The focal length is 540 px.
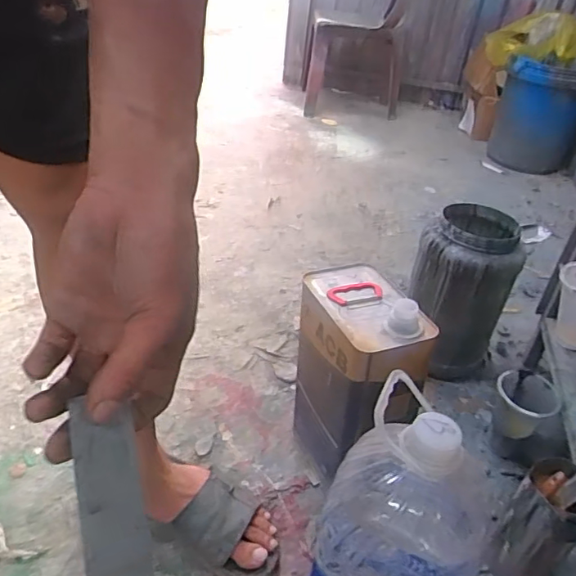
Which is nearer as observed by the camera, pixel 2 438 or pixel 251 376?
pixel 2 438

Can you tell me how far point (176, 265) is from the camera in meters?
0.272

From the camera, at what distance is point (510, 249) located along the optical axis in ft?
2.800

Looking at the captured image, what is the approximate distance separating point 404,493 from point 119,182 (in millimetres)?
363

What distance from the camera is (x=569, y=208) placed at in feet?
5.369

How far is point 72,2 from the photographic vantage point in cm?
39.5

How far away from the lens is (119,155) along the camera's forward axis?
275 mm

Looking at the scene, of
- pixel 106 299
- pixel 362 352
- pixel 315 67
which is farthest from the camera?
pixel 315 67

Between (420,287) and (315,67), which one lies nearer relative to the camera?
(420,287)

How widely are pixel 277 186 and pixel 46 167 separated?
1.176m

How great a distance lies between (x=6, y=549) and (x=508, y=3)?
86.62 inches

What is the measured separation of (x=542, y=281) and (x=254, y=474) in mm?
938

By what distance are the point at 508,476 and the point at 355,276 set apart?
1.403 feet

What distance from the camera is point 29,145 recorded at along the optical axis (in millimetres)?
414

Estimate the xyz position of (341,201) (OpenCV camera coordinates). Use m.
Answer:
(0.159, -0.256, 1.589)

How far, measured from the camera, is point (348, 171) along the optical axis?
5.691ft

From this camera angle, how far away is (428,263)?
3.014 ft

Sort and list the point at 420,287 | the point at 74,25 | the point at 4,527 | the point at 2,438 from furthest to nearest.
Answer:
the point at 420,287, the point at 2,438, the point at 4,527, the point at 74,25

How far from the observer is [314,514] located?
0.750 meters

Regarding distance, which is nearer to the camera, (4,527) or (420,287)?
(4,527)

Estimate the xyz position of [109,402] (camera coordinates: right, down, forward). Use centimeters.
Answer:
(-9.1, 5.8, 27.3)

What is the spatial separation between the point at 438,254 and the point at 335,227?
22.34 inches

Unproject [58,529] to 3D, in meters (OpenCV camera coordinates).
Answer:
(-0.300, 0.316, 0.701)
